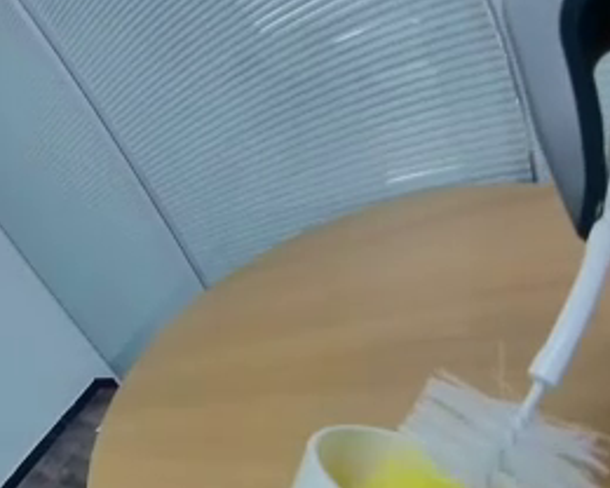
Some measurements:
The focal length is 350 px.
1. Guess how far the spot at pixel (19,468) is from the lens. Answer in cm. A rough figure will do. Digits only.
131
2. How far is the spot at pixel (432,362) from where the picture was taken, in cm? A rough figure will do. Digits only.
40
3. More than 60 cm between the camera and the spot at pixel (388,367)?
No
